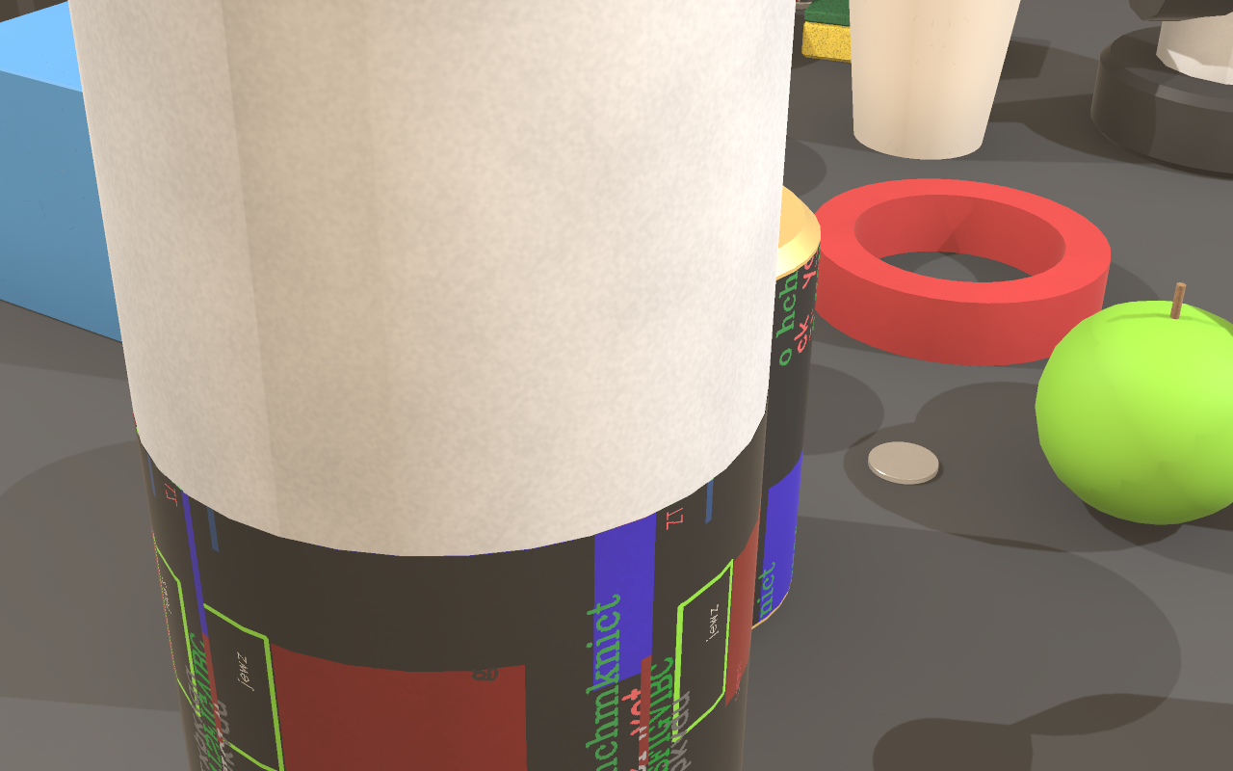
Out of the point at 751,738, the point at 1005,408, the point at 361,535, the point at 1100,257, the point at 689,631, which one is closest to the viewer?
the point at 361,535

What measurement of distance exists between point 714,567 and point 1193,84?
22.18 inches

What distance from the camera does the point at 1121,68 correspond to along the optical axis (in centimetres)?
71.7

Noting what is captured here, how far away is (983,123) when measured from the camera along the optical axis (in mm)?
716

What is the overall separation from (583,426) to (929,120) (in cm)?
54.8

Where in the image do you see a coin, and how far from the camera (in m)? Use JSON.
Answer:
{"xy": [903, 463], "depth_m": 0.491}

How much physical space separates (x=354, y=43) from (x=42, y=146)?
0.410 m

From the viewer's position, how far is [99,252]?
0.539 metres

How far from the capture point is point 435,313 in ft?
0.566

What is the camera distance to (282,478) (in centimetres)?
18.7

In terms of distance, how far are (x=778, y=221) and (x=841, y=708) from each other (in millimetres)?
219

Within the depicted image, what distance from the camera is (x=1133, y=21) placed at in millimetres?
893

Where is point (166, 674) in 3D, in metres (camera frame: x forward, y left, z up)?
(0.405, 0.114, -0.073)

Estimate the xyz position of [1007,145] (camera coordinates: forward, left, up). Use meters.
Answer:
(0.728, -0.177, 0.109)

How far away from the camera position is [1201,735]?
0.390m

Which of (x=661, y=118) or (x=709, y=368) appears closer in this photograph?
(x=661, y=118)

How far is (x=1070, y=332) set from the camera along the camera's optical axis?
464 mm
